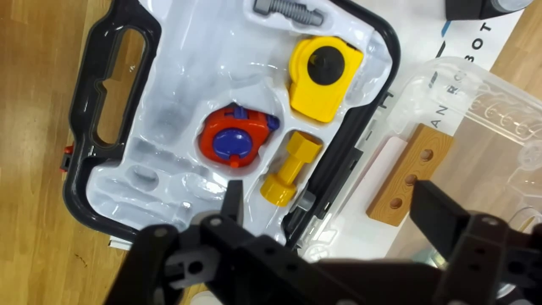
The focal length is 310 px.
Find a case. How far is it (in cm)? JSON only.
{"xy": [144, 180], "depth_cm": 28.8}
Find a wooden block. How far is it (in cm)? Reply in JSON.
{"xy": [430, 142], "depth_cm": 30.6}
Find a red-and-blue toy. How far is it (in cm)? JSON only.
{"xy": [238, 128], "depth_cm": 26.1}
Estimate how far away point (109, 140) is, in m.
0.284
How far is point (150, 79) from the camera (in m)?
0.251
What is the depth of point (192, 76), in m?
0.277
